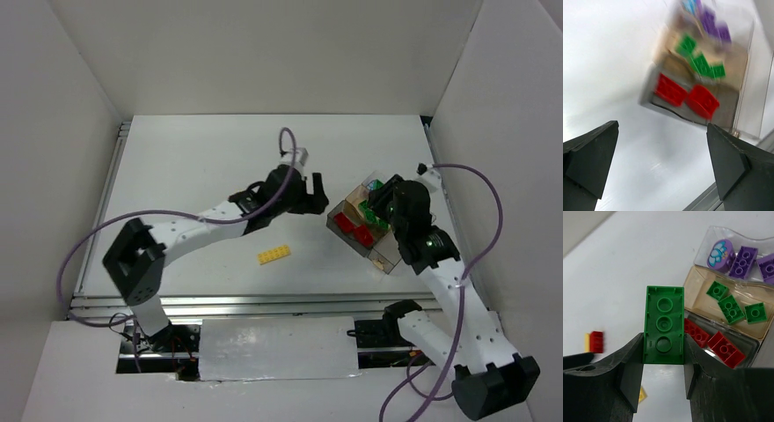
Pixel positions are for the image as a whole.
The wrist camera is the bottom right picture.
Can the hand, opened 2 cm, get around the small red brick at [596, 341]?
No.
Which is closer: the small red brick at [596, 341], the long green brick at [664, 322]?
The closer one is the long green brick.
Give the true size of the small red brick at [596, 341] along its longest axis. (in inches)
It's about 2.4 in long.
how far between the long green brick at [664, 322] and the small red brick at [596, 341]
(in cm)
Looks like 40.1 cm.
